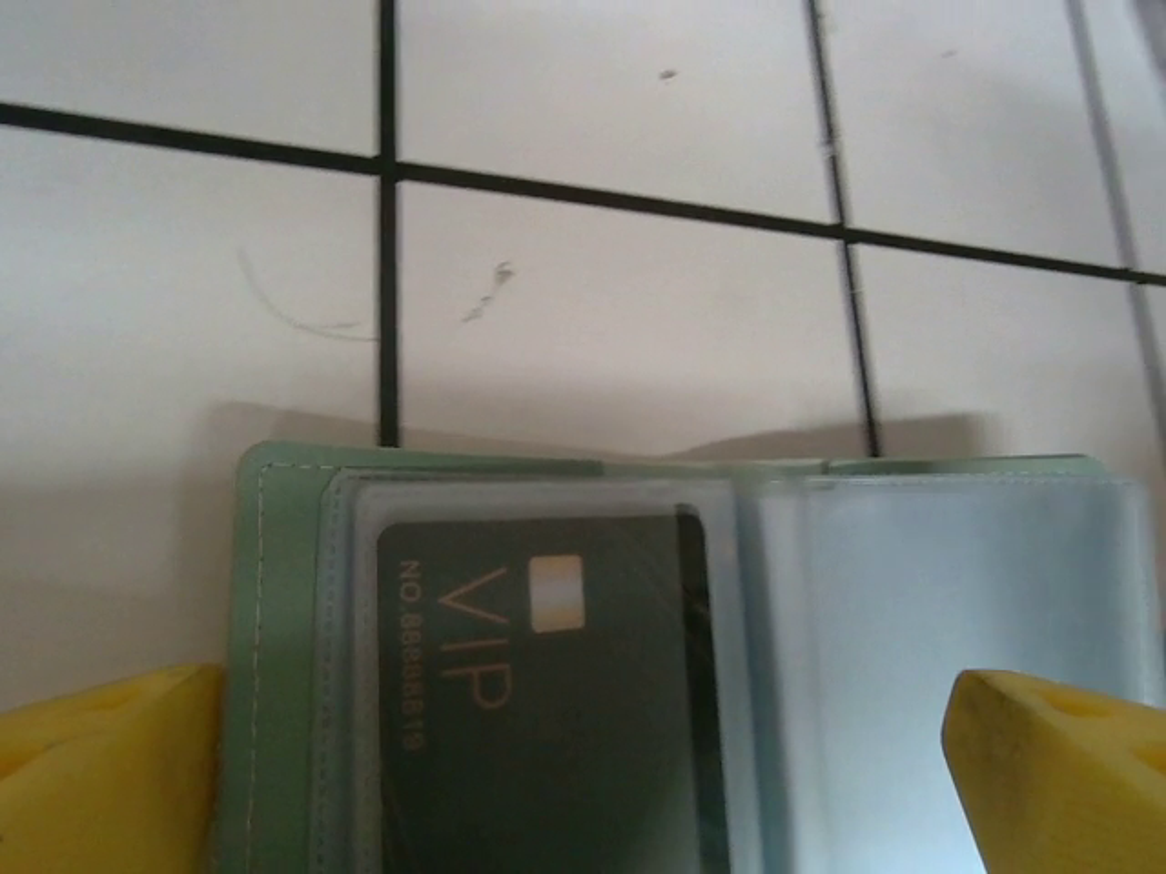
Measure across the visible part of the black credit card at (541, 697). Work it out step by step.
Real size ≈ 4.6 cm
Edges: (379, 703), (715, 692)
Apparent size = √((715 - 379)² + (703 - 692)²) = 336 px
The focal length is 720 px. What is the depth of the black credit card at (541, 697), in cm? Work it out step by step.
Depth = focal length × real size / apparent size = 720 × 4.6 / 336 = 9.9 cm
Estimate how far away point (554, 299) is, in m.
0.132
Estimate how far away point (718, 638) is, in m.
0.104
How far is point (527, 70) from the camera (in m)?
0.140
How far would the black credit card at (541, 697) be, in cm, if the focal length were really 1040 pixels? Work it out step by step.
Depth = focal length × real size / apparent size = 1040 × 4.6 / 336 = 14.2 cm
